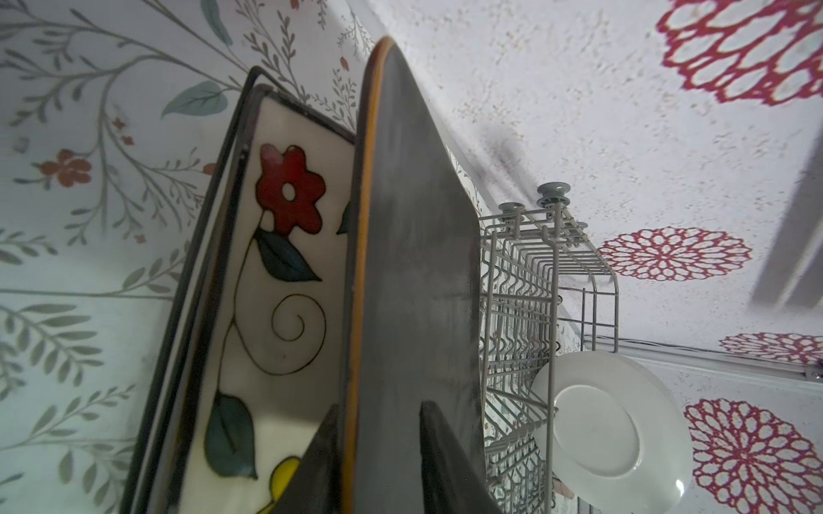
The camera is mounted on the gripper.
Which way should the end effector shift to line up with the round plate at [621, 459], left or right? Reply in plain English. Compared with the jaws, the round plate at [621, 459] is off to the right.
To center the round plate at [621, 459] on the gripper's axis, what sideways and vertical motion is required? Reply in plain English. In gripper coordinates, pointing the fingers straight at the round plate at [621, 459] calls for a shift of 29.2 centimeters right and 28.0 centimeters down.
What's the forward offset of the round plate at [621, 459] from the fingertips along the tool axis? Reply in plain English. The fingertips would draw even with the round plate at [621, 459] after a forward move of 14.5 centimeters.
